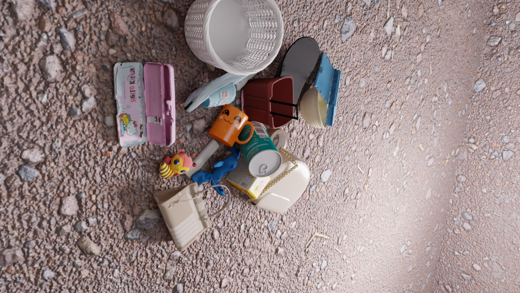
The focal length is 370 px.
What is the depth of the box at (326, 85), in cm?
128.0
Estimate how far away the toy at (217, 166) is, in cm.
109.7
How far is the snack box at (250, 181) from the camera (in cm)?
115.2
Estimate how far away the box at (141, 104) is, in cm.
87.3
